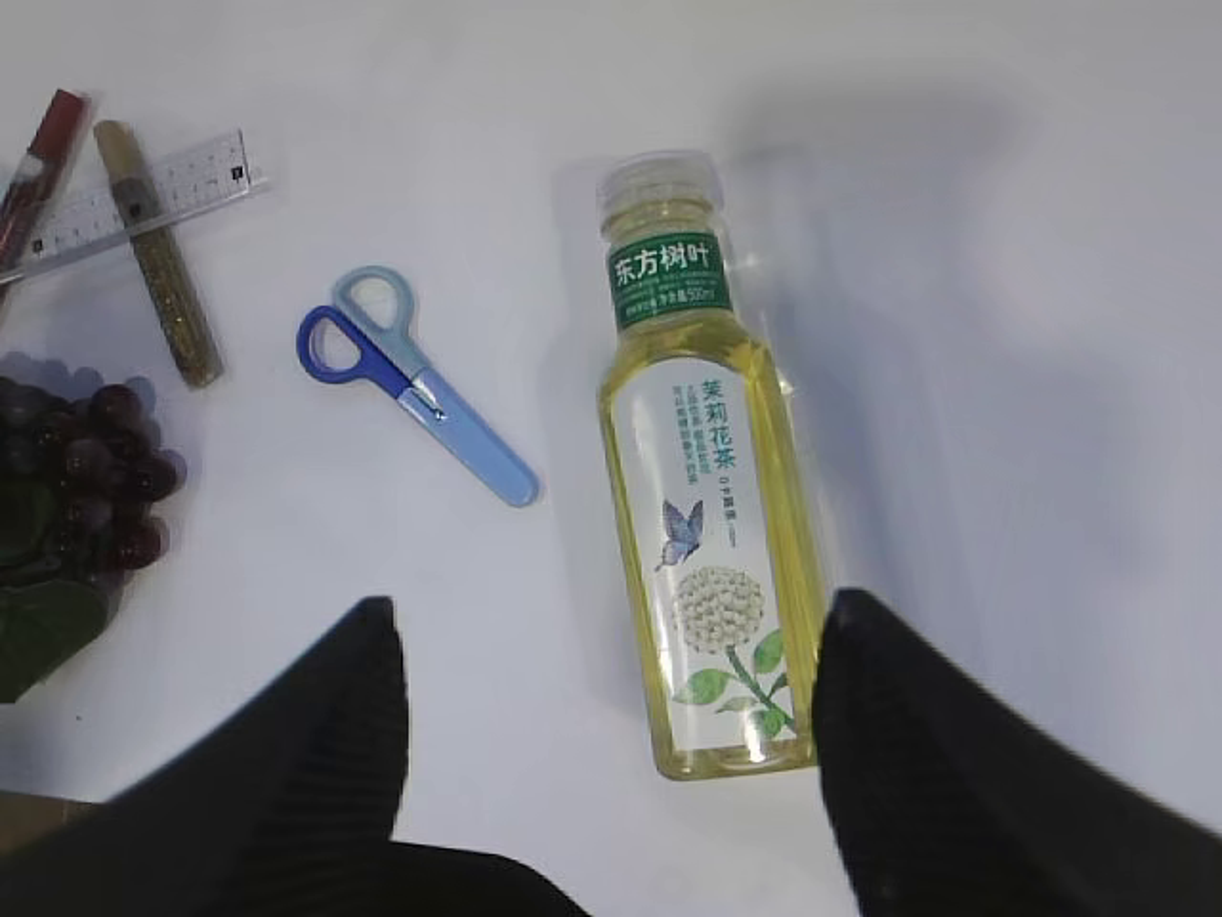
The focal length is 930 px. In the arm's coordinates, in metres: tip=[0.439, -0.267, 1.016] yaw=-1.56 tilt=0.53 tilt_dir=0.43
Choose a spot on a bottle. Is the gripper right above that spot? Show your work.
Bottle: pixel (697, 438)
Where the gripper would land: (723, 537)
Gap right in the picture: about -0.008 m
Gap up in the picture: about 0.030 m
Picture right, in the arm's axes = (cos(yaw), sin(yaw)) = (cos(-1.56), sin(-1.56)) = (0.011, -1.000)
Picture up, in the arm's axes = (-sin(yaw), cos(yaw)) = (1.000, 0.011)
Move = gap right * picture right + gap up * picture up = -0.008 * (0.011, -1.000) + 0.030 * (1.000, 0.011) = (0.030, 0.008) m
Goal = tip + move = (0.439, -0.267) + (0.030, 0.008) = (0.469, -0.259) m
Length of the move = sqrt(0.030^2 + 0.008^2) = 0.031 m
Lined up (within 0.02 m)? 0.031 >= 0.02, so no
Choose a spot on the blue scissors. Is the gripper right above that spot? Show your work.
Blue scissors: pixel (392, 362)
Where the gripper would land: (723, 537)
Gap right in the picture: about -0.138 m
Gap up in the picture: about 0.065 m
Picture right, in the arm's axes = (cos(yaw), sin(yaw)) = (cos(-1.56), sin(-1.56)) = (0.011, -1.000)
Picture up, in the arm's axes = (-sin(yaw), cos(yaw)) = (1.000, 0.011)
Move = gap right * picture right + gap up * picture up = -0.138 * (0.011, -1.000) + 0.065 * (1.000, 0.011) = (0.063, 0.139) m
Goal = tip + move = (0.439, -0.267) + (0.063, 0.139) = (0.502, -0.128) m
Length of the move = sqrt(0.063^2 + 0.139^2) = 0.153 m
Lined up (within 0.02 m)? 0.153 >= 0.02, so no
